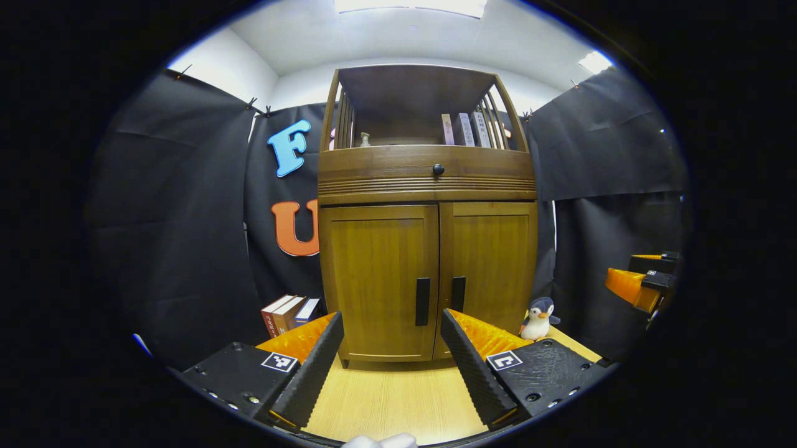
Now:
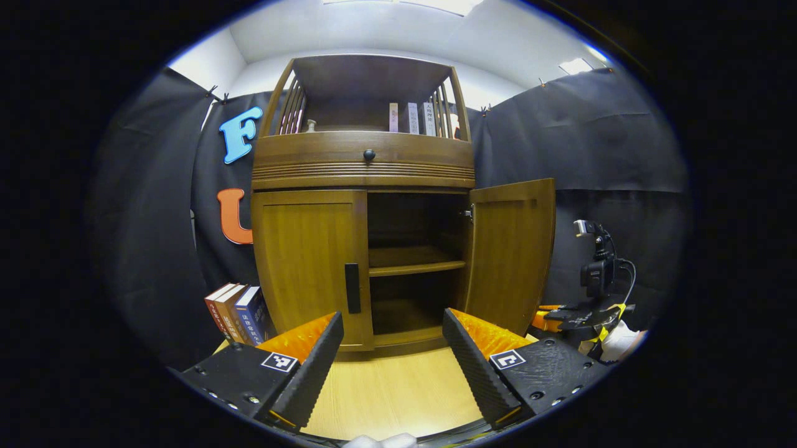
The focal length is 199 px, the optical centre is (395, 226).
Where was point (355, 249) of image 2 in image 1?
[426, 263]
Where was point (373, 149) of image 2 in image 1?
[440, 163]
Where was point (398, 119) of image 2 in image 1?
[452, 131]
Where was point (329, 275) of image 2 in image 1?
[399, 289]
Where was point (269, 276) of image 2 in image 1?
[335, 290]
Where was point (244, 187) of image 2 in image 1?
[299, 201]
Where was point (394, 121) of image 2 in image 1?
[449, 132]
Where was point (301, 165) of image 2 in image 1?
[369, 181]
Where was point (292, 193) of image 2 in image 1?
[362, 209]
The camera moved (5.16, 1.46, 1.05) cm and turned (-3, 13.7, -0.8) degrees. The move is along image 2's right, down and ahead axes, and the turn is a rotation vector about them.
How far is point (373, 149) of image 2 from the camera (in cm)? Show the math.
Same point in image 1: (440, 163)
Lens distortion: too large to triangulate
Estimated depth ≈ 40.9 cm
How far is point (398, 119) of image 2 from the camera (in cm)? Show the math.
Same point in image 1: (452, 131)
Lens distortion: too large to triangulate
Estimated depth ≈ 64.1 cm
